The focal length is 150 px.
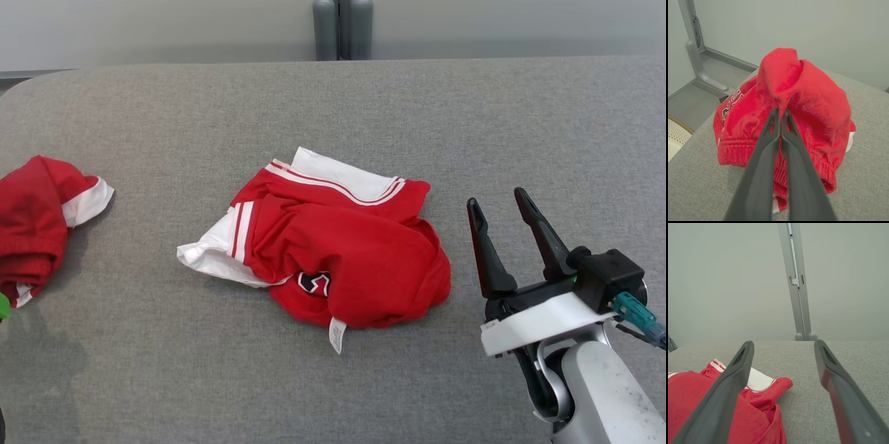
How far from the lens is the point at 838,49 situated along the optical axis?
22.92 inches

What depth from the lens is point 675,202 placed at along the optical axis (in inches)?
6.24

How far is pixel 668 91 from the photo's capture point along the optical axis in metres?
0.546

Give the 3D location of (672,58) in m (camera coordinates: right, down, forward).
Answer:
(-0.371, -0.184, 0.503)

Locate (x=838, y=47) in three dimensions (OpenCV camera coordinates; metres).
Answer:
(0.237, -0.245, 0.579)

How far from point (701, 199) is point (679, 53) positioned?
1.788ft

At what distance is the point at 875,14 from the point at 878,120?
40.4 cm

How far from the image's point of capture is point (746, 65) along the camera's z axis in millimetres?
812

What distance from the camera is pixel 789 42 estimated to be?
0.643 metres

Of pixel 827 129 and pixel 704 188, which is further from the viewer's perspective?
pixel 704 188

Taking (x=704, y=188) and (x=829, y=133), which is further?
(x=704, y=188)

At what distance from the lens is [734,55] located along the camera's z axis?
80.8 centimetres

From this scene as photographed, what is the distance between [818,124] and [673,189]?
17.7 cm

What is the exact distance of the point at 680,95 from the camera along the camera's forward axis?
2.052ft

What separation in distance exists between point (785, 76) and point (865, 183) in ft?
0.596

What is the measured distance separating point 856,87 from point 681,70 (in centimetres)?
60.6

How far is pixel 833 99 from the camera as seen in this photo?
115 millimetres

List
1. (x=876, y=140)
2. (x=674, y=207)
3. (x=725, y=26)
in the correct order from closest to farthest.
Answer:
1. (x=674, y=207)
2. (x=876, y=140)
3. (x=725, y=26)

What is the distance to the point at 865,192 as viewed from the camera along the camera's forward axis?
0.618 ft

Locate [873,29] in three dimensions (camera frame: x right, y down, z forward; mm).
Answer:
(321, -277, 495)

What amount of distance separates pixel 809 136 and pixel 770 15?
0.629 meters

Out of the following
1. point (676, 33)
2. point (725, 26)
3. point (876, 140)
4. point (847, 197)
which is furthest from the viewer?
point (725, 26)
